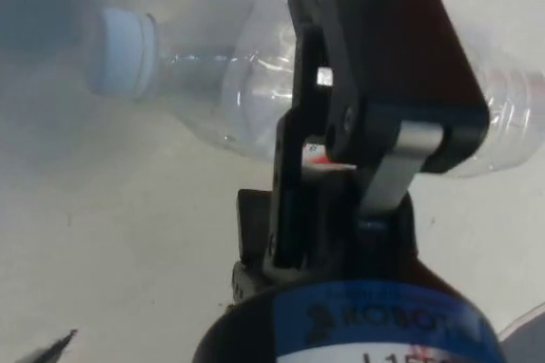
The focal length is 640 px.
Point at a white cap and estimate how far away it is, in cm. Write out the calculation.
Position in the image: (121, 59)
Opposite edges: (115, 95), (131, 13)
Size in the image = √((131 - 115)² + (95 - 13)²) = 84 px
Actual size ≈ 3.0 cm
Depth = focal length × actual size / size in the image = 640 × 3.0 / 84 = 22.9 cm
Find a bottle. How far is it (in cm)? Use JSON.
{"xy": [215, 63], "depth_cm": 23.7}
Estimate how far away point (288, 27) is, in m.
0.246
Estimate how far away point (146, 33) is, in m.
0.231
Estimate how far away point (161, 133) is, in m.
0.315
